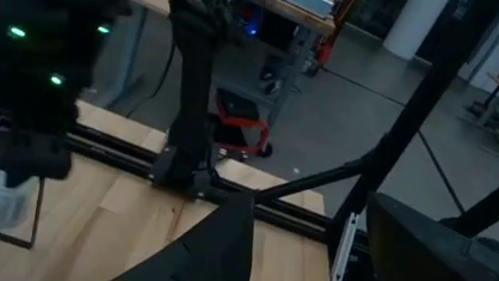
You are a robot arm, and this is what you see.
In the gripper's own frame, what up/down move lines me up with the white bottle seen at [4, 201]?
13.7 centimeters down
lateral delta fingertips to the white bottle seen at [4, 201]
30.2 centimeters left
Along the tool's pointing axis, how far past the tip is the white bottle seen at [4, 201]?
Roughly 26.2 centimeters
